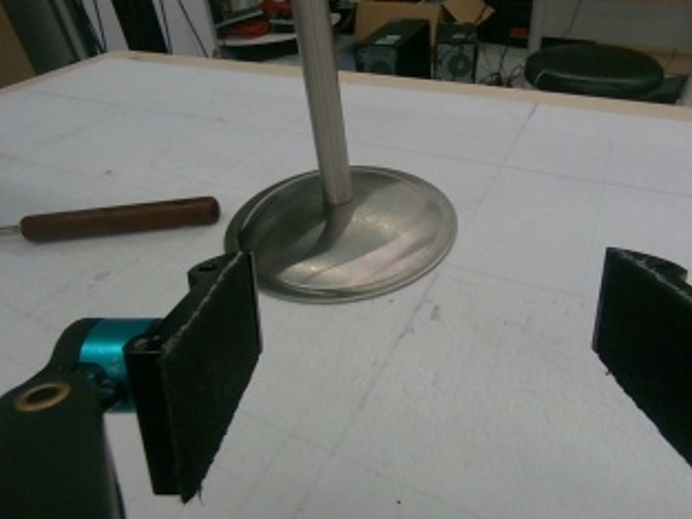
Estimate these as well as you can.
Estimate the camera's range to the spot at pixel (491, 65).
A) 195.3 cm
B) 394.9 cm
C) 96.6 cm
A
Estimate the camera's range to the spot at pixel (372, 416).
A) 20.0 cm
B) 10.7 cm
A
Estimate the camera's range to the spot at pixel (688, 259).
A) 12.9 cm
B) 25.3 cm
B
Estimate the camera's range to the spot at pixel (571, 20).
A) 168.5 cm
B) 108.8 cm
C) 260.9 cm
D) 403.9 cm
A
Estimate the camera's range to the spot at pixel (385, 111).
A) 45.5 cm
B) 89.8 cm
A
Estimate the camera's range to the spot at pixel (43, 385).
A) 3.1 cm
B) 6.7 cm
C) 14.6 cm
B
